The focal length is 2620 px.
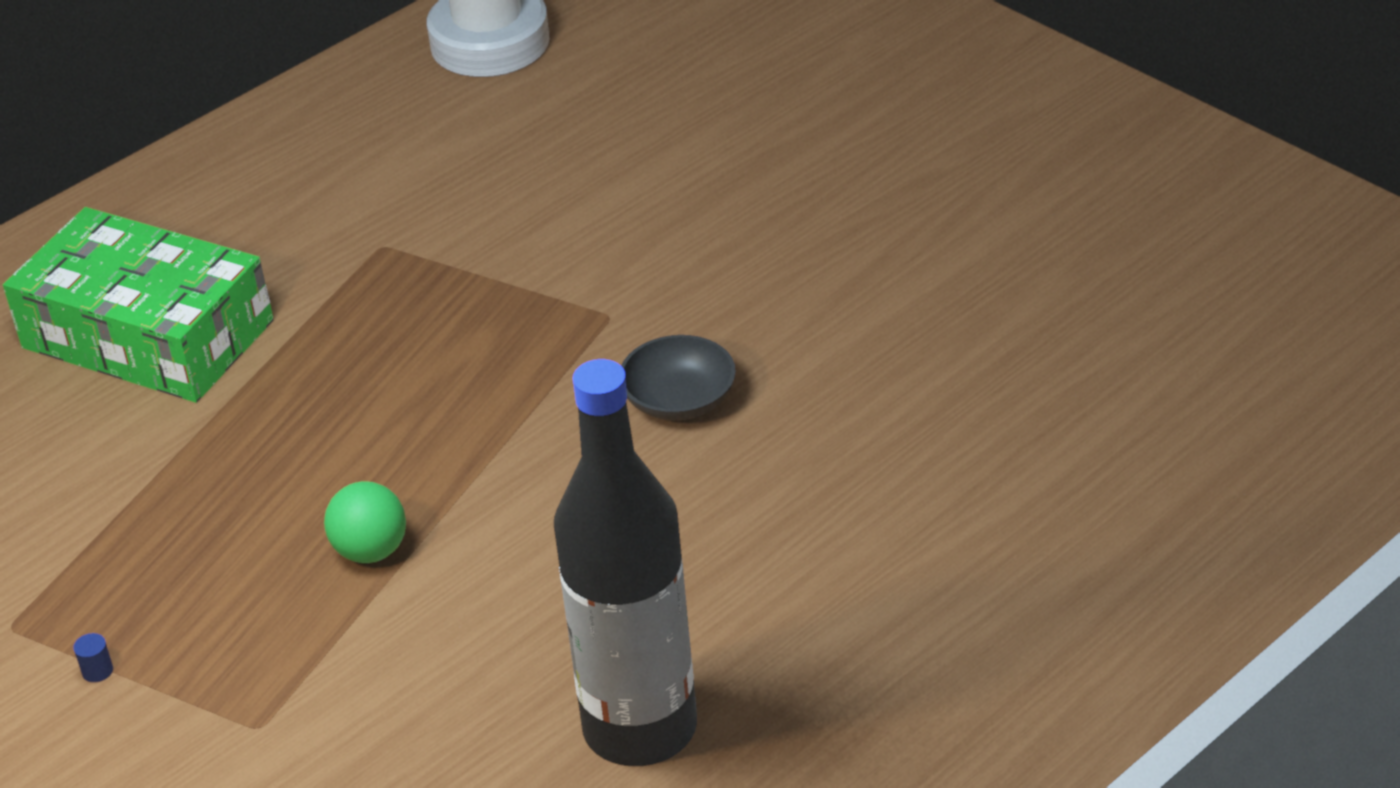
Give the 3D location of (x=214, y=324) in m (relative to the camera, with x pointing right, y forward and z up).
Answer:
(-0.366, 1.977, 0.052)

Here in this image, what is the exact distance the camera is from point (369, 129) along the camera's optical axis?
7.342 ft

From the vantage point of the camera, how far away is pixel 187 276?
6.546 ft

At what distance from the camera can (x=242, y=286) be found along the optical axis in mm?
1998

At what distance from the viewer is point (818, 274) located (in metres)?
2.05

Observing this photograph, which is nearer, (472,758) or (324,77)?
(472,758)

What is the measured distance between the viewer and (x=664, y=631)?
1.62 m

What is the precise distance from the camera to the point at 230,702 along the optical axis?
1753 millimetres

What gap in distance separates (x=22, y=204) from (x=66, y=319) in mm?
1505

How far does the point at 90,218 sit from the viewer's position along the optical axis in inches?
81.03

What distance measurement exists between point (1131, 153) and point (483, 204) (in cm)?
53.2

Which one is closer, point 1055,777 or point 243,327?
point 1055,777

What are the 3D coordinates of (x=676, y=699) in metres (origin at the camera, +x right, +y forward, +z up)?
(-0.015, 1.665, -0.194)

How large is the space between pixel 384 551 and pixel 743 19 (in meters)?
0.72

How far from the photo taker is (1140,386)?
1.93m

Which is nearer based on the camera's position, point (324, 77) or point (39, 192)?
point (324, 77)

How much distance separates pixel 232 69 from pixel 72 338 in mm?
1688

